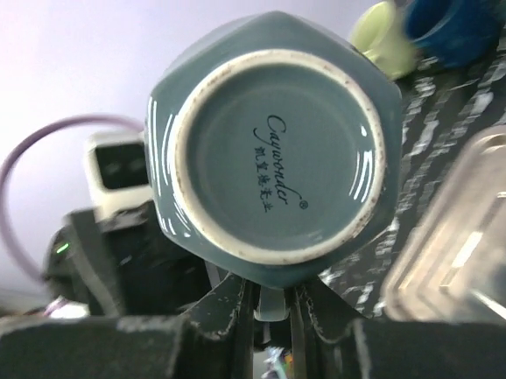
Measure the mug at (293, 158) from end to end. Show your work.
Physical size ≈ 5.9 cm
Edge pixels: (154, 88), (393, 208)
Size in the image = √((393 - 154)² + (208 - 88)²) = 267 px
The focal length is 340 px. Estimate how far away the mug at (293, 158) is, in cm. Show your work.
Distance from the camera = focal length · physical size / size in the image = 340 · 5.9 / 267 = 7.5 cm
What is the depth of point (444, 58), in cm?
44.4
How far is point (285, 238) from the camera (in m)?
0.08
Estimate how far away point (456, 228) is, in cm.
39.6
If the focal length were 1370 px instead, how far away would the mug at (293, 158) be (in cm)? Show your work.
Distance from the camera = focal length · physical size / size in the image = 1370 · 5.9 / 267 = 30.3 cm
